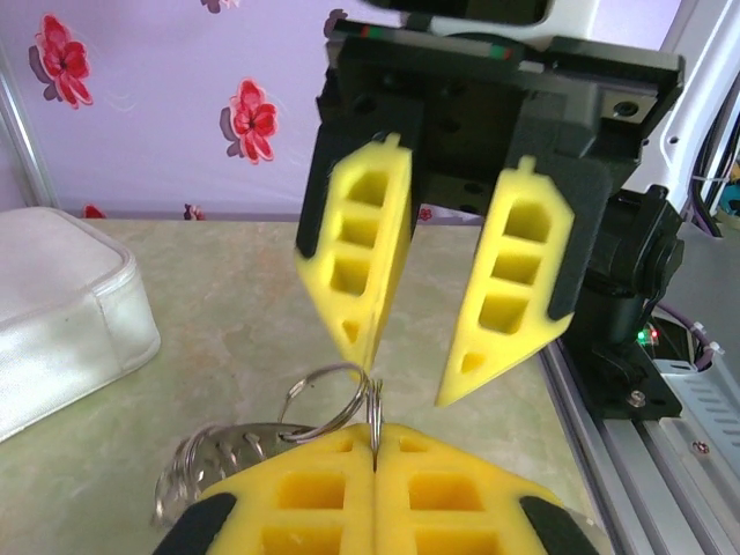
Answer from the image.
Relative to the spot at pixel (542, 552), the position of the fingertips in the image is higher.
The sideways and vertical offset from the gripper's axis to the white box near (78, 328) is 23 centimeters left and 13 centimeters down.
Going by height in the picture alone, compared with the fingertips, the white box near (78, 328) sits higher.
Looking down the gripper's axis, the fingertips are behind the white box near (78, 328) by 21 centimeters.
